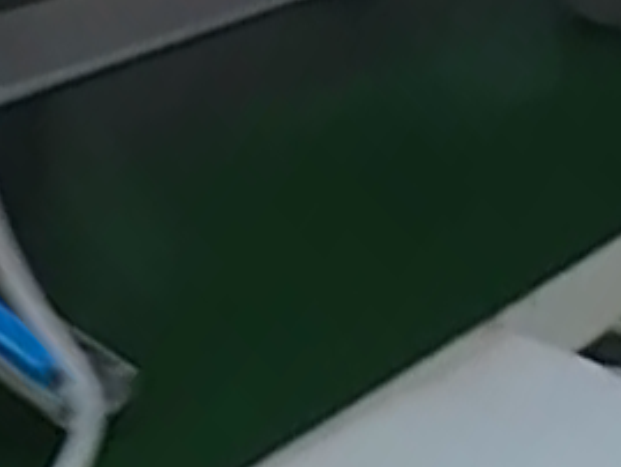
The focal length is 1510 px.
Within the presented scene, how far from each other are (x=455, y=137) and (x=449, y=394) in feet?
1.210

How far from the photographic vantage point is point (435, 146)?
85.3 centimetres

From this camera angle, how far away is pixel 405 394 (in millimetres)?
503

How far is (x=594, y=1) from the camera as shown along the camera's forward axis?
2.701ft

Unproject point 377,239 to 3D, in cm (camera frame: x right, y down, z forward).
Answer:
(3.9, 0.3, 87.2)

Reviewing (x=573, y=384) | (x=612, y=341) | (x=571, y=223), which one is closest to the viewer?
(x=573, y=384)

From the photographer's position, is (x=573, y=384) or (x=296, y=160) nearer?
(x=573, y=384)

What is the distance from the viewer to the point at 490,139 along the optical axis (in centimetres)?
84.7

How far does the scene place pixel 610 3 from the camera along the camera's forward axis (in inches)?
32.25

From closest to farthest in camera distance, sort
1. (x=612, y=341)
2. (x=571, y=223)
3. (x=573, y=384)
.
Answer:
(x=573, y=384), (x=612, y=341), (x=571, y=223)

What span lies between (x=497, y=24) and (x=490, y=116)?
0.051 metres

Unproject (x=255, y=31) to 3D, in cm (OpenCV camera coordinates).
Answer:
(-3.1, -11.5, 87.9)

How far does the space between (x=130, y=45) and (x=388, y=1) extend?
0.150 metres

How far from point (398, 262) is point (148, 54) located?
185 mm

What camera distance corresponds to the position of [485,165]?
847 millimetres

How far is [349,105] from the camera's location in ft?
2.846

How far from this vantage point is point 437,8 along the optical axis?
33.71 inches

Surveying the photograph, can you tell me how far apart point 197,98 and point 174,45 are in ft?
0.107

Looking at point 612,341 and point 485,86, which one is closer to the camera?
point 612,341

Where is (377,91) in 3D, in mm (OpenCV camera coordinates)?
(38, -80, 864)

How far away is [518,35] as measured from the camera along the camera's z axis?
2.770 ft

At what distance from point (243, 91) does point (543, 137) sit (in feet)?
0.574

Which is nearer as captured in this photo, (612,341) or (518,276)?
(612,341)
